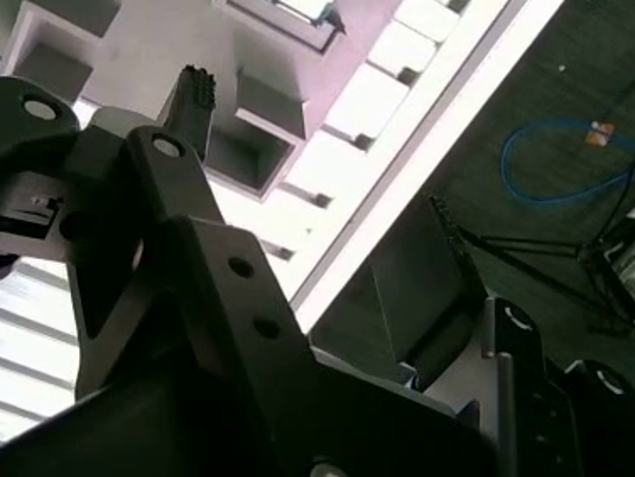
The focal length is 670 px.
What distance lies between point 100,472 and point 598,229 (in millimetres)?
1527

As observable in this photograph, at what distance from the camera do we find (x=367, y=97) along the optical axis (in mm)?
327

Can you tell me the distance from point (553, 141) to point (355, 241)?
1.070m

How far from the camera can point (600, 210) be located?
1.435 metres

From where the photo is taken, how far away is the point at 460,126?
0.340 m

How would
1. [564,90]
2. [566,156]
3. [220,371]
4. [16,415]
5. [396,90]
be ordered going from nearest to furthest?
[220,371], [396,90], [16,415], [564,90], [566,156]

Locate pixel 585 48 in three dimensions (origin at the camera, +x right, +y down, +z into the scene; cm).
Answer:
(47.8, -34.2, 122.4)

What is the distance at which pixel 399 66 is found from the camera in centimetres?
32.0

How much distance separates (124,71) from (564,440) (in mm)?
263

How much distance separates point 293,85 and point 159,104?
0.065 m

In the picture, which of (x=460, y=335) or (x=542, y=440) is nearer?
(x=542, y=440)

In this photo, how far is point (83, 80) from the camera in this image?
0.946 feet

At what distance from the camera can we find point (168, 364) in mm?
79

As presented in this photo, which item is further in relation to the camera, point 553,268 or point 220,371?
point 553,268

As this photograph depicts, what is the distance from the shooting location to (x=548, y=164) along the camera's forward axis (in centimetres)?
136.8

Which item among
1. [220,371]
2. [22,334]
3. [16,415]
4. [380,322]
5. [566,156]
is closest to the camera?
[220,371]

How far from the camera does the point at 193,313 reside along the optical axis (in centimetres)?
8.2

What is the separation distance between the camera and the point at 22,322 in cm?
39.5

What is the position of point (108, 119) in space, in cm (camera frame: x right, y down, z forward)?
(-3.8, -2.2, 11.9)

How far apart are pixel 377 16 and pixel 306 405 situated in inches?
9.95

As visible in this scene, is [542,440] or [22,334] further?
[22,334]

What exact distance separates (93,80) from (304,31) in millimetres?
102

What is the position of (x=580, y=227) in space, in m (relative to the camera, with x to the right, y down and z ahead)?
(0.551, -0.025, 1.459)
